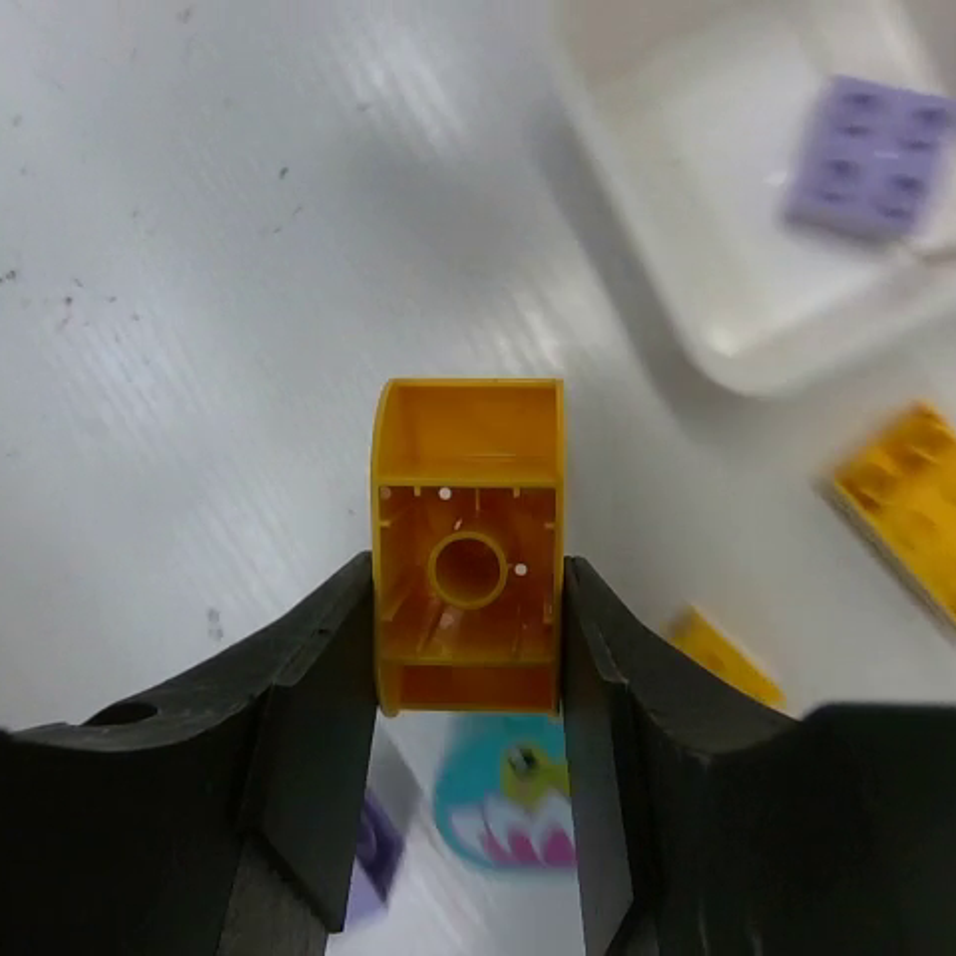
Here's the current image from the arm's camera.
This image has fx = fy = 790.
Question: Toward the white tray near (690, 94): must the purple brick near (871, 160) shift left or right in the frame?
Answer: left

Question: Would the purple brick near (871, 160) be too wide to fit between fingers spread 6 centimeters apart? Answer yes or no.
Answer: No.

